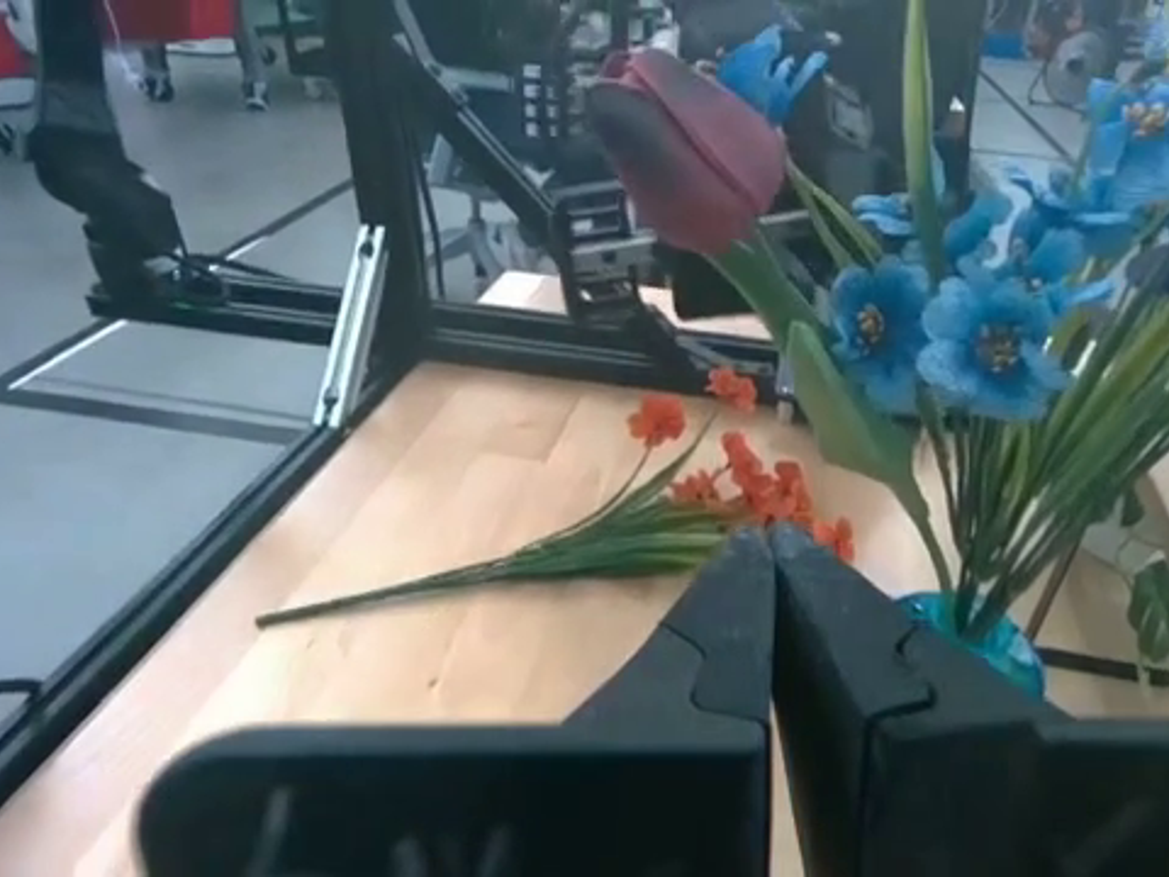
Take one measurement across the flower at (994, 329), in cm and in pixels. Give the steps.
Actual span ~ 3.0 cm
Endpoints: (991, 414), (997, 280)
Apparent span = sqrt((997 - 991)**2 + (414 - 280)**2) = 134 px
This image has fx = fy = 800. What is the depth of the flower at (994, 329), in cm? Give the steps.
Distance from the camera = focal length * actual span / apparent span = 800 * 3.0 / 134 = 17.9 cm
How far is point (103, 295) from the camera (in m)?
0.644
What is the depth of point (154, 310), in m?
0.649
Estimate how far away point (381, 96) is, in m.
0.522
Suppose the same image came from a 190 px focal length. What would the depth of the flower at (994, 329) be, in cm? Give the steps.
Distance from the camera = focal length * actual span / apparent span = 190 * 3.0 / 134 = 4.3 cm
